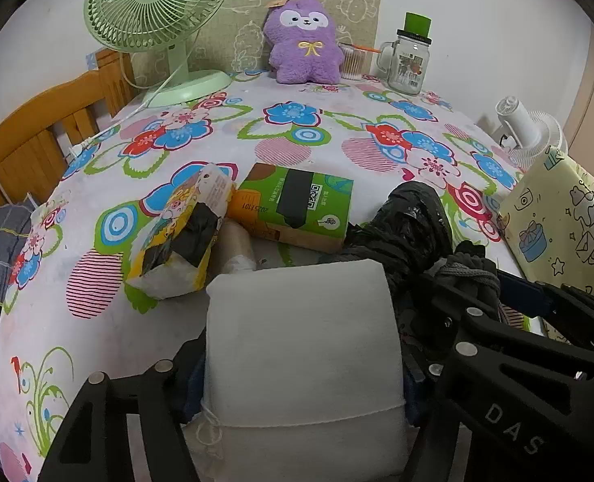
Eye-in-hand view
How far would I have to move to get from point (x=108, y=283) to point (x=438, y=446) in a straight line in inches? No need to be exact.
8
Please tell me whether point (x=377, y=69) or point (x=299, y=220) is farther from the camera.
point (x=377, y=69)
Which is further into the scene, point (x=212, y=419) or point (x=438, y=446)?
point (x=212, y=419)
